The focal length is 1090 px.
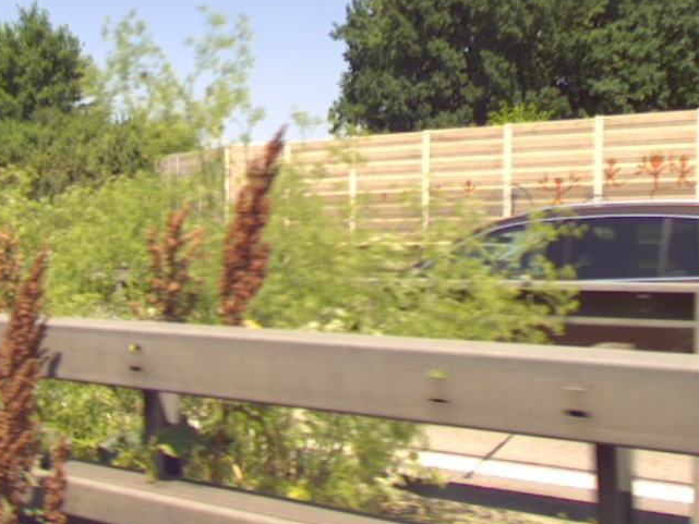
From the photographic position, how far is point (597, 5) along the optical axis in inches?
1612

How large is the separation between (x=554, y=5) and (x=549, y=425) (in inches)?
1420

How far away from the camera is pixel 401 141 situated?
84.7ft

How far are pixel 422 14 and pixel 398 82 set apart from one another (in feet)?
8.33

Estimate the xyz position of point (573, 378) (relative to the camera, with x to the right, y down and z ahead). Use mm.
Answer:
(466, 240, 2424)

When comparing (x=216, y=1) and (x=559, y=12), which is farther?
(x=559, y=12)

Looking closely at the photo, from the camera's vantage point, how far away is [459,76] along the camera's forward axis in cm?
3834

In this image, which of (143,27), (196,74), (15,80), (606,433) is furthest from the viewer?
(15,80)

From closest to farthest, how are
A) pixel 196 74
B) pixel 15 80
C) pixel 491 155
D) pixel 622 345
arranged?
pixel 622 345, pixel 196 74, pixel 491 155, pixel 15 80

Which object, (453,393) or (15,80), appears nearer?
(453,393)

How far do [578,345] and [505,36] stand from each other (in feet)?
119

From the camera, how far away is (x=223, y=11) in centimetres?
407

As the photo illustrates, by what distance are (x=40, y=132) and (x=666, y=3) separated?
24245mm

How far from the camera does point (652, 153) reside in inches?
897

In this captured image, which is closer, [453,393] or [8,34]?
[453,393]

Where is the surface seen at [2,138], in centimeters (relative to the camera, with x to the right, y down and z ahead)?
(-1453, -502, 4399)

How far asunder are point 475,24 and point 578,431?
3604 centimetres

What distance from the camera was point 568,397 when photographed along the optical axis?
2399mm

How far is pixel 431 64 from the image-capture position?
4114 centimetres

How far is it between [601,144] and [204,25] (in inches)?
793

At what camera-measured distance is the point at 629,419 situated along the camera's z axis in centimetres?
233

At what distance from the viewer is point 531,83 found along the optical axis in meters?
38.8

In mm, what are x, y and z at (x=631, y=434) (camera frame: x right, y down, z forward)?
(569, 343, 2359)
